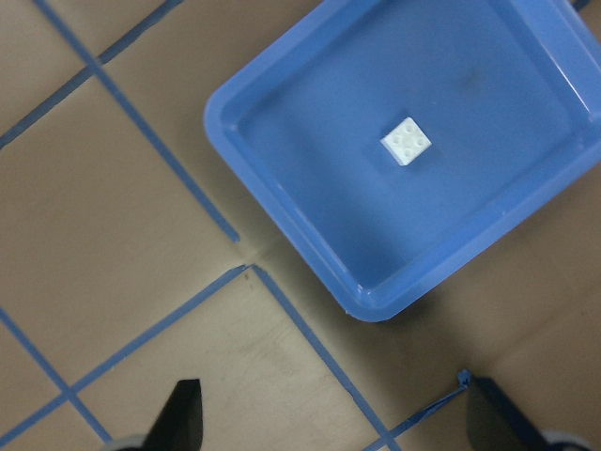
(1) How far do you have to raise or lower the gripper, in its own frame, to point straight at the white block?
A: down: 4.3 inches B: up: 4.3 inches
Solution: B
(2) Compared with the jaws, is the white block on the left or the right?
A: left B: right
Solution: B
